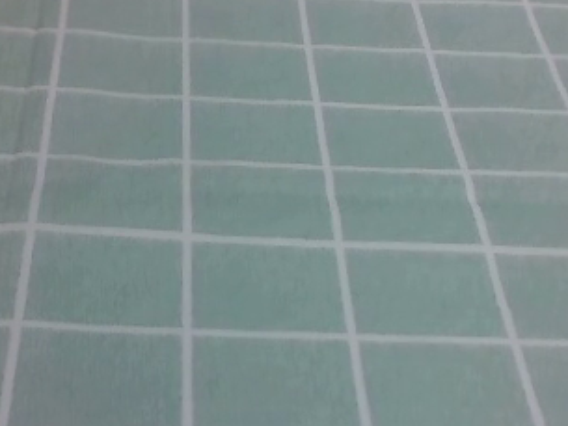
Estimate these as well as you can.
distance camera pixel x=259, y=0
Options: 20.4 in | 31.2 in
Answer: 20.4 in
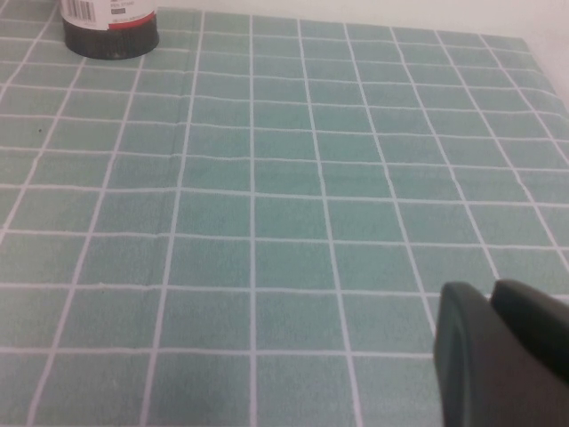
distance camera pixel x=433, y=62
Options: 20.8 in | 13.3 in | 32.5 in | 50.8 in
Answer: 20.8 in
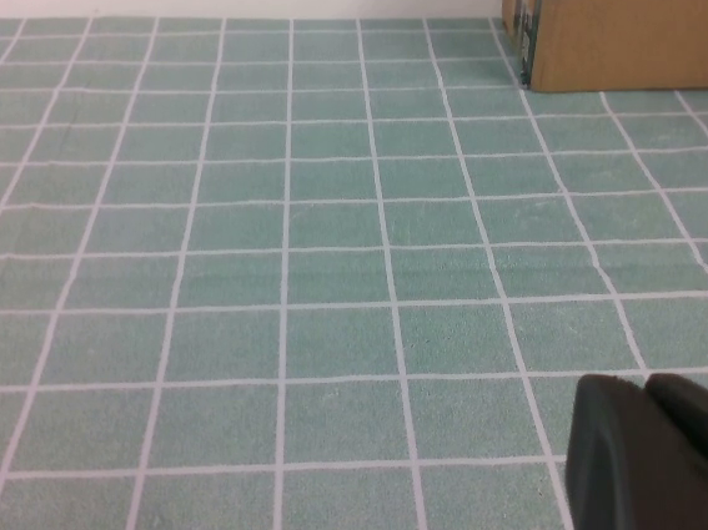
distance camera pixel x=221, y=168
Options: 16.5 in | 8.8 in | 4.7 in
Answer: 16.5 in
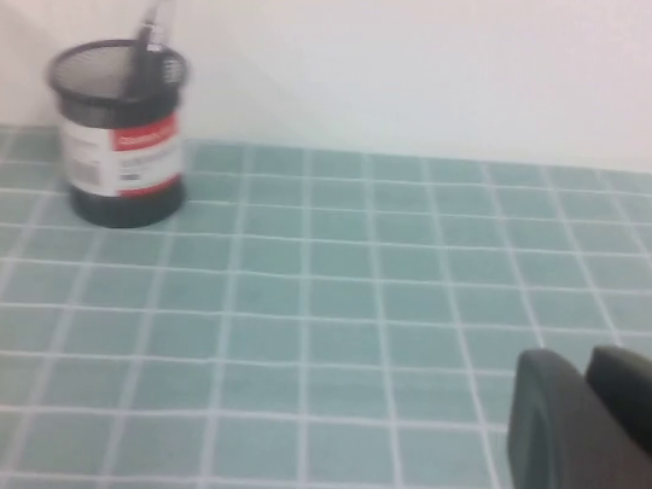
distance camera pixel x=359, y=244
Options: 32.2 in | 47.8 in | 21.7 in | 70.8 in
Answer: 21.7 in
